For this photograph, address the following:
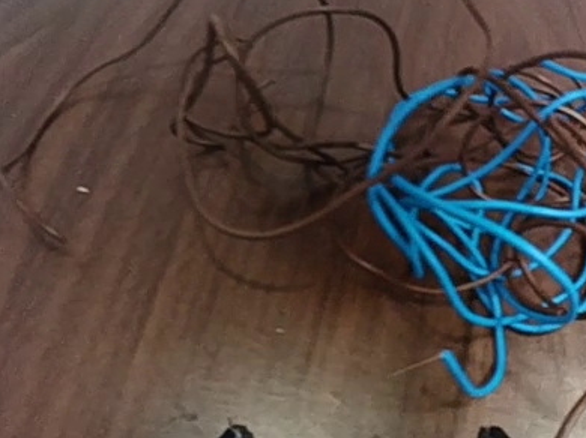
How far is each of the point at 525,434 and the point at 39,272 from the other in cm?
12.8

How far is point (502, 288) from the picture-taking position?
0.118 metres

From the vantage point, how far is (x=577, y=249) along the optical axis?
0.430ft

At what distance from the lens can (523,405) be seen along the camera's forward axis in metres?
0.108

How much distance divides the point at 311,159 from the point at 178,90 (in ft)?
0.174

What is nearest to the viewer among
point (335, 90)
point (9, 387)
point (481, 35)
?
point (9, 387)

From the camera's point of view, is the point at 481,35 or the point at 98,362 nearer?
the point at 98,362

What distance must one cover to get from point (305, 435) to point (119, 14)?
168 millimetres

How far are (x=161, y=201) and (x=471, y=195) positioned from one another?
0.085m

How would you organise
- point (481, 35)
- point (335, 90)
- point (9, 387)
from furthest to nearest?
point (481, 35), point (335, 90), point (9, 387)

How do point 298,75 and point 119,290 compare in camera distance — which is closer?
point 119,290

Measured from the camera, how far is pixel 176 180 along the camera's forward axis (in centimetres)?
14.1

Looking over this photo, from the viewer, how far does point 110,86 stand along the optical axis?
6.37 inches

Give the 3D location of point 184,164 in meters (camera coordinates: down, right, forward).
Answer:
(-0.016, -0.032, 0.144)

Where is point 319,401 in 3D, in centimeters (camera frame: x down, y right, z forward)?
(4.1, 0.5, 10.9)

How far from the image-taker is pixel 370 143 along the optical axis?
0.151m

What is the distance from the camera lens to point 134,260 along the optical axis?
127 mm

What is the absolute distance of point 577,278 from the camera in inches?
4.97

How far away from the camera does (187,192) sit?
0.456 ft

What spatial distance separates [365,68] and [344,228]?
67mm

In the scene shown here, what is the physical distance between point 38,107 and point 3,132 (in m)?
0.015

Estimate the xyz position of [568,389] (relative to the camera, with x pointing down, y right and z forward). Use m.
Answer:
(0.044, 0.068, 0.109)

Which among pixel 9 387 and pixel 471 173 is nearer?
pixel 9 387
